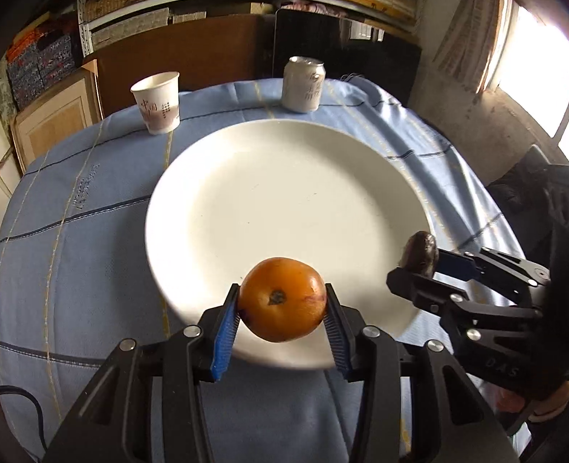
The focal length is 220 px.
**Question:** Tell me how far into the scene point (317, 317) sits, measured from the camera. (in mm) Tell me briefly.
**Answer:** Roughly 94 mm.

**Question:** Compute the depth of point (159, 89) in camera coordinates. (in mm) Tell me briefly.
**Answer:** About 213 mm from the camera.

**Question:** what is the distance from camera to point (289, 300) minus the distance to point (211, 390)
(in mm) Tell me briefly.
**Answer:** Something like -27 mm.

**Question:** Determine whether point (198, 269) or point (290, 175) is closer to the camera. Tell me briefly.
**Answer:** Point (198, 269) is nearer.

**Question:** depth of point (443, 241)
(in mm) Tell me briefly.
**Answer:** Around 220 mm.

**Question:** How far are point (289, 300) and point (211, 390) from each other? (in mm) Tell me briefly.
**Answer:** Straight line: 101 mm.

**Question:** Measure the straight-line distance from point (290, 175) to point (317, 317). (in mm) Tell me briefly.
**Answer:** Close to 172 mm.

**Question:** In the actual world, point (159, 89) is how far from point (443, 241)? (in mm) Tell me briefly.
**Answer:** Straight line: 411 mm.

